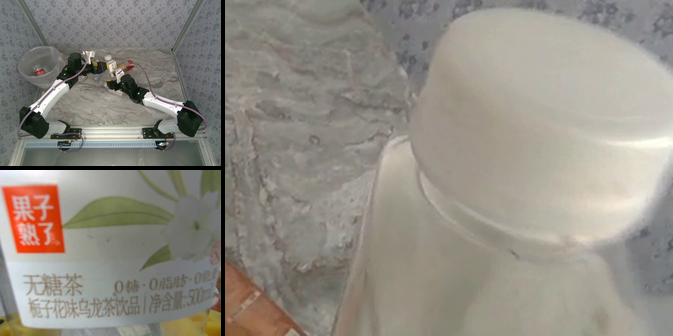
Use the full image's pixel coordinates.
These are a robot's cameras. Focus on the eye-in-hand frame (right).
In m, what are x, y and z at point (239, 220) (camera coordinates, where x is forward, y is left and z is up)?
(0.449, 0.172, -0.043)

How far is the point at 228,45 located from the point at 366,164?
0.614 ft

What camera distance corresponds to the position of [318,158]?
1.827 ft

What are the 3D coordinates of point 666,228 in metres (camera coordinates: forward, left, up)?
(0.728, -0.261, -0.073)

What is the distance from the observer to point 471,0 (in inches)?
30.56

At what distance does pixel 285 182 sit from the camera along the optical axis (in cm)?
51.0

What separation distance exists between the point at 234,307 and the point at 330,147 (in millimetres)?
253

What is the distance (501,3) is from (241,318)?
1.806 ft

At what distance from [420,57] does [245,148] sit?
1.291 ft

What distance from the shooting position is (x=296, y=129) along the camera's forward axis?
0.55m

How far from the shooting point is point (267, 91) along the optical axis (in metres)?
0.55

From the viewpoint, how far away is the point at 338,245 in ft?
1.70

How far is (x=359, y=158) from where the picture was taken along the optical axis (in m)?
0.60

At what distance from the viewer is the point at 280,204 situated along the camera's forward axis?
19.34 inches

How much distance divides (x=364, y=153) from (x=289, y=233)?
158 mm

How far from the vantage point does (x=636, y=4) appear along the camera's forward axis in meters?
0.69

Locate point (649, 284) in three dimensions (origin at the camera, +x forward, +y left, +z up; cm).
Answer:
(75.3, -24.9, -14.7)
